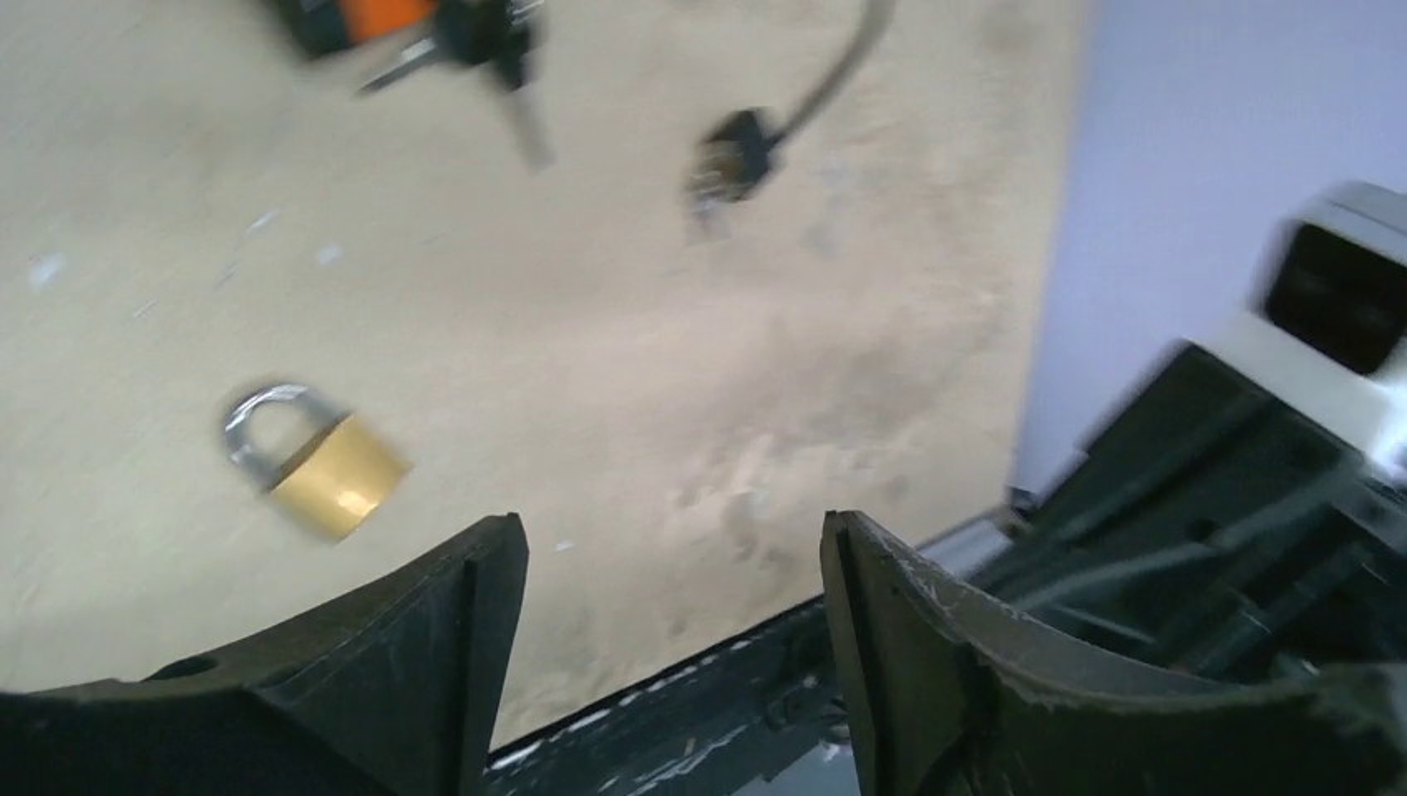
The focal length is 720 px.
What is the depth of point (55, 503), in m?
0.205
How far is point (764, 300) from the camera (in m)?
0.402
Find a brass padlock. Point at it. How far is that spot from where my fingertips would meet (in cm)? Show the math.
Where the fingertips would meet: pixel (676, 525), depth: about 14.8 cm
Brass padlock: pixel (344, 471), depth: about 25.0 cm
Ahead = object depth - fingertip depth = 25.0 - 14.8 = 10.2 cm
Right of the fingertips: about -12.3 cm
Down from the fingertips: about -0.1 cm
Total distance = sqrt(ahead^2 + right^2 + down^2) = sqrt(10.2^2 + (-12.3)^2 + (-0.1)^2) = 16.0 cm
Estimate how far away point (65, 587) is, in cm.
21.1
